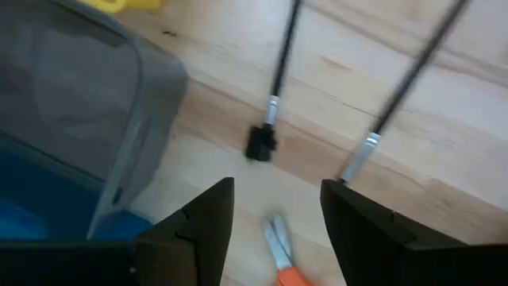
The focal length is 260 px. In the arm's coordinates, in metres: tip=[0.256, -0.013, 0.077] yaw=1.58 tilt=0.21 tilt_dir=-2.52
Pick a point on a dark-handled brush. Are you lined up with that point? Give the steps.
Dark-handled brush: pixel (262, 143)
Where the gripper would land: (282, 146)
Offset right in the picture ≈ -0.016 m
Offset up in the picture ≈ 0.003 m
Picture right, in the arm's axes = (cos(yaw), sin(yaw)) = (cos(1.58), sin(1.58)) = (-0.009, 1.000)
Picture up, in the arm's axes = (-sin(yaw), cos(yaw)) = (-1.000, -0.009)
Move = offset right × picture right + offset up × picture up = -0.016 × (-0.009, 1.000) + 0.003 × (-1.000, -0.009) = (-0.003, -0.016) m
Goal = tip + move = (0.256, -0.013) + (-0.003, -0.016) = (0.253, -0.029) m
Length of the move = √((-0.003)² + (-0.016)²) = 0.016 m
Lined up (within 0.02 m)? 0.016 < 0.02, so yes
